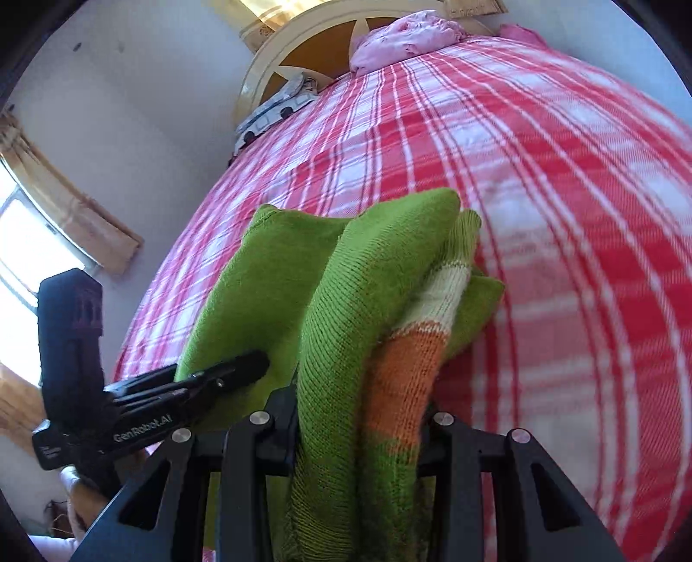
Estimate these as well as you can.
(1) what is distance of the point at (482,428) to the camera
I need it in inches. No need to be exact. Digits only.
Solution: 4
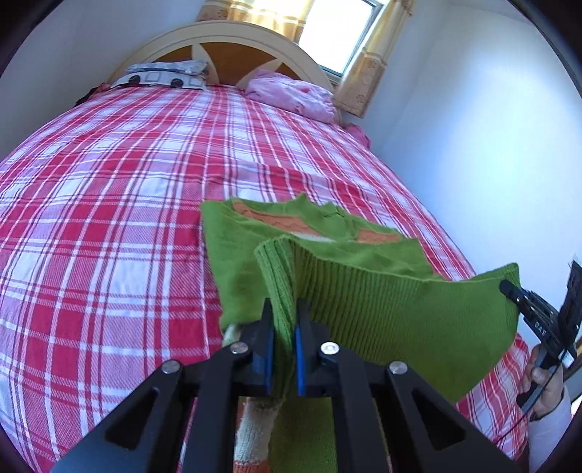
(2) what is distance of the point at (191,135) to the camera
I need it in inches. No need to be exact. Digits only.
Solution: 18
